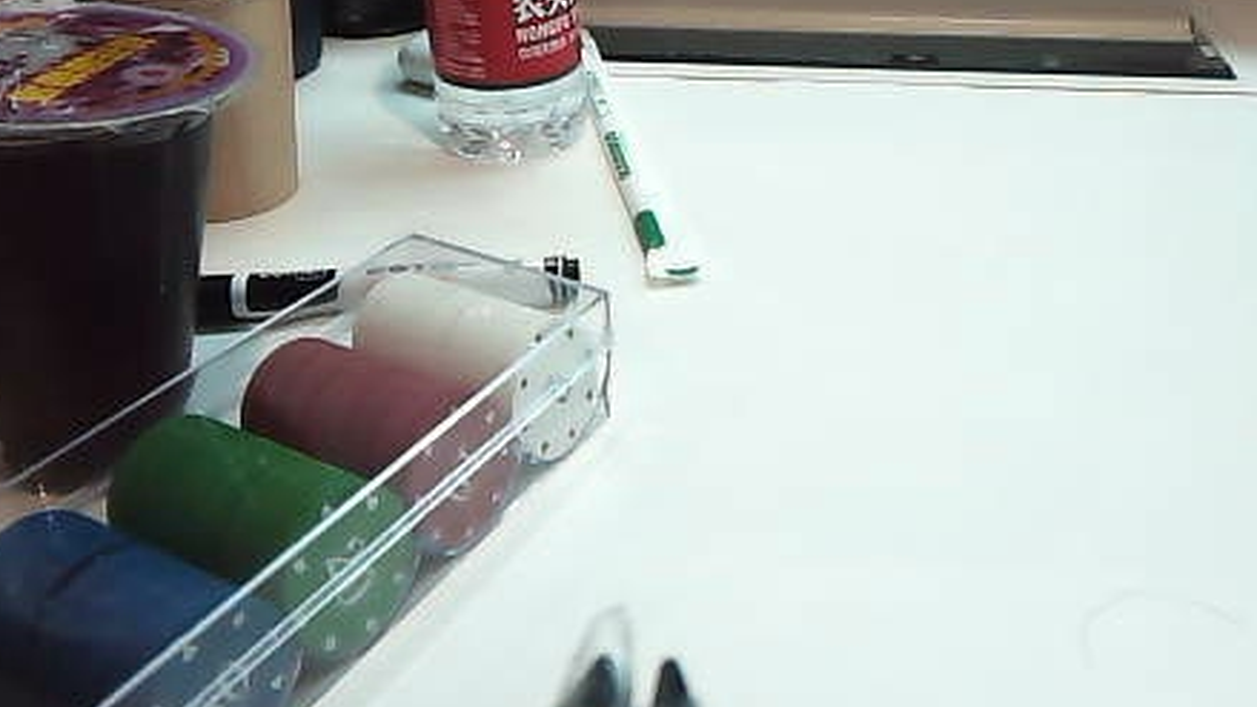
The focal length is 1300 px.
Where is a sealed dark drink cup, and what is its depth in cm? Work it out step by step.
Pixel: (64, 218)
Opposite edges: (12, 14), (182, 371)
Span in pixels = sqrt((182 - 12)^2 + (371 - 14)^2) = 395 px
Physical span ≈ 10.6 cm
Distance from the camera = focal length * physical span / span in pixels = 1300 * 10.6 / 395 = 34.9 cm
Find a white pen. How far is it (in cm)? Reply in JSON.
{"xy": [631, 176], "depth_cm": 52.7}
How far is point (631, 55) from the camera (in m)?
0.662
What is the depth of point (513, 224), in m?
0.502
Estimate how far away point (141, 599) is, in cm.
27.2
